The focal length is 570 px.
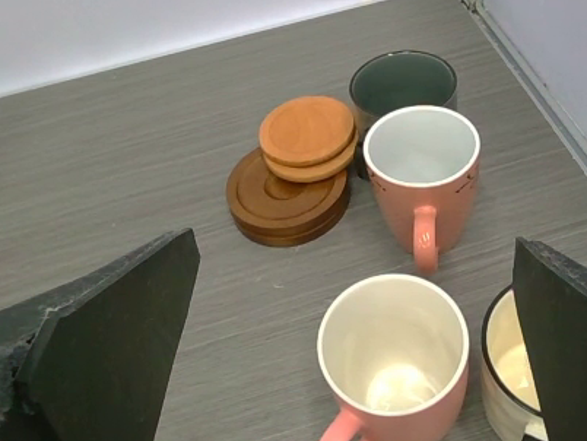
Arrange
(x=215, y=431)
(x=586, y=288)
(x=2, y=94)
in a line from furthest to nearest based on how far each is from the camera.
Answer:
(x=2, y=94)
(x=215, y=431)
(x=586, y=288)

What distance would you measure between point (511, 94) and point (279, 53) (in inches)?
10.98

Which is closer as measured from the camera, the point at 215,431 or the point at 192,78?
the point at 215,431

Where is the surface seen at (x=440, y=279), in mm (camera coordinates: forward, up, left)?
(442, -46, -115)

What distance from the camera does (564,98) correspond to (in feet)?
1.814

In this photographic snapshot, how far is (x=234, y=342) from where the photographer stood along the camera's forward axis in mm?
448

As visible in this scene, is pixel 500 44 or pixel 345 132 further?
pixel 500 44

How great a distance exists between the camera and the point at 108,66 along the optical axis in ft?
2.446

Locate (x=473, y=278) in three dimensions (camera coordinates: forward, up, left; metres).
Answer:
(0.436, -0.045, -0.140)

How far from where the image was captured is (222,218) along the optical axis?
531 mm

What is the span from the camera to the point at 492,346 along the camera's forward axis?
1.101 feet

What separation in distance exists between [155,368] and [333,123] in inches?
16.23

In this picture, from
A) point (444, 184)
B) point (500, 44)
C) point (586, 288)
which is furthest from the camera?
point (500, 44)

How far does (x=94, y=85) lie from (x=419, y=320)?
1.762ft

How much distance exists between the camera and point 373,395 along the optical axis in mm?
374

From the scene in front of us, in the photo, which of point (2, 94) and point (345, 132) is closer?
point (345, 132)

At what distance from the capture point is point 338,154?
499 mm

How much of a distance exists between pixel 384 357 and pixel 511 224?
0.568ft

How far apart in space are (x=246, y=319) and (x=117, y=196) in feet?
0.678

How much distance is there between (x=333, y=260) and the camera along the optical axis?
474 millimetres

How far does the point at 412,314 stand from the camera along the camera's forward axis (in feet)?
1.127

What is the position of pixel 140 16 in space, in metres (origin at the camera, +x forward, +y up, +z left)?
(0.716, 0.252, 0.188)

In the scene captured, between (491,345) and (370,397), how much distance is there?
89 millimetres
